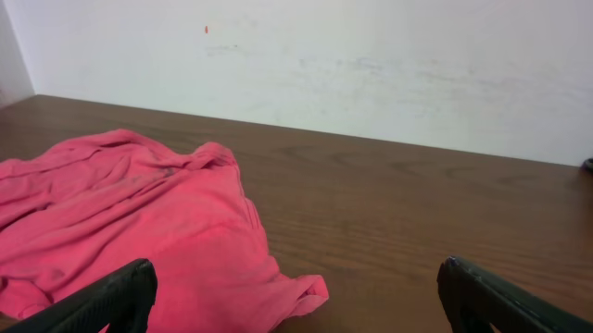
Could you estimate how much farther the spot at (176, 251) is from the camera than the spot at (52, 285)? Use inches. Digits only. 2.3
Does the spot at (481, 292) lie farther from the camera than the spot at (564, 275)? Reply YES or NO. NO
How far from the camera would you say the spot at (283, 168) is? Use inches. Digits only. 18.8
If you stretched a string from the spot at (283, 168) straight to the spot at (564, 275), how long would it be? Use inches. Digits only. 15.0
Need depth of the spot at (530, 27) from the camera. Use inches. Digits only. 19.8
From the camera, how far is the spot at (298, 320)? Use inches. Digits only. 10.4
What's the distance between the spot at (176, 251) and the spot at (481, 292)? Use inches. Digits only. 11.6
